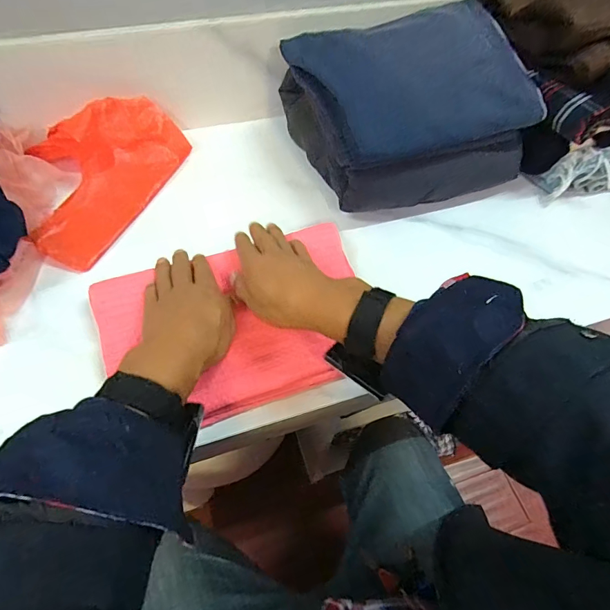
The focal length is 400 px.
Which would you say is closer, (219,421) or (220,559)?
(219,421)

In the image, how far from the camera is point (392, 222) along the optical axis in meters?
0.562

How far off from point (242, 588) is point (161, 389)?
16.00 inches

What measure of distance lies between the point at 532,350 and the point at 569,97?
44.2cm

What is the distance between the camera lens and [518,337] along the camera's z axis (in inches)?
10.55

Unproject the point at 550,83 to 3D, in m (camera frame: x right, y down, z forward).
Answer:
(0.327, -0.292, 0.533)

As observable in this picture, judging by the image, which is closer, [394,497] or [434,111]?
[434,111]

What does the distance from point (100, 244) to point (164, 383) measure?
11.81 inches

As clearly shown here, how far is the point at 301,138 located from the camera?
607 millimetres

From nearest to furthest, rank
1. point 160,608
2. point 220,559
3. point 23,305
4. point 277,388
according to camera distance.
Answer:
point 277,388, point 23,305, point 160,608, point 220,559

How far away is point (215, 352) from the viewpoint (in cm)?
36.1

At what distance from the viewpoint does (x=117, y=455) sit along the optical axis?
25.3 centimetres

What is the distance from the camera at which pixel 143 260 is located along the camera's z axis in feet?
1.751

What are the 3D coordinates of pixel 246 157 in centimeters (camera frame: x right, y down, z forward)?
(-8.7, -22.3, 62.1)

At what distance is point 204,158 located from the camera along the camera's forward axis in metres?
0.617

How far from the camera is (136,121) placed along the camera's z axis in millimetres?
573

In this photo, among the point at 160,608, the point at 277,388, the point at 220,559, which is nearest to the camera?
the point at 277,388

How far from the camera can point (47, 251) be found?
50.2cm

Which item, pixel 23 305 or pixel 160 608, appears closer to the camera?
pixel 23 305

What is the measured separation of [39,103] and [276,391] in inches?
21.10

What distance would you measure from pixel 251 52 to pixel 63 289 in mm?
425

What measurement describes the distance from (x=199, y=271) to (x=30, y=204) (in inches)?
10.50

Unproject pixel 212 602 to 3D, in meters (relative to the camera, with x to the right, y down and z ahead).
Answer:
(-0.123, 0.397, 0.526)
